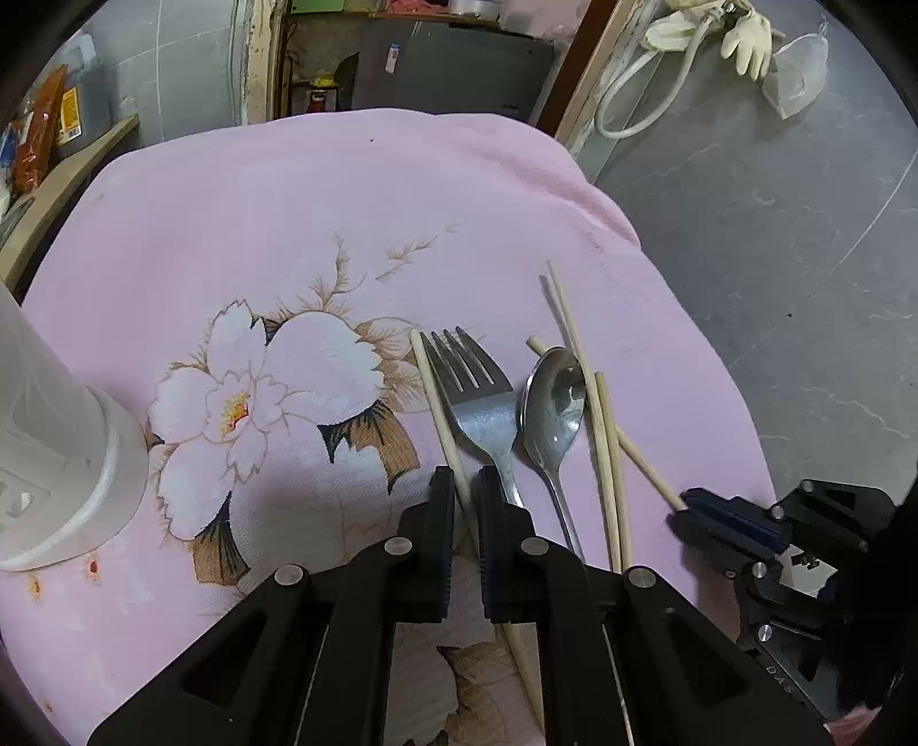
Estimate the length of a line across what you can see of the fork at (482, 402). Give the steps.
True size: about 7.1 cm
Opposite edges: (456, 337), (522, 501)
Size in pixels = sqrt((522 - 456)^2 + (501 - 337)^2) = 177 px
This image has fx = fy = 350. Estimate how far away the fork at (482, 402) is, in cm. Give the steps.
Distance = focal length * true size / size in pixels = 350 * 7.1 / 177 = 14.0 cm
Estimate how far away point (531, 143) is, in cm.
26.2
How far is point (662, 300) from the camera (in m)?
0.207
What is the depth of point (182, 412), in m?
0.101
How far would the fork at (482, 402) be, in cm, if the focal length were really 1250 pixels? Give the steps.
Distance = focal length * true size / size in pixels = 1250 * 7.1 / 177 = 50.1 cm
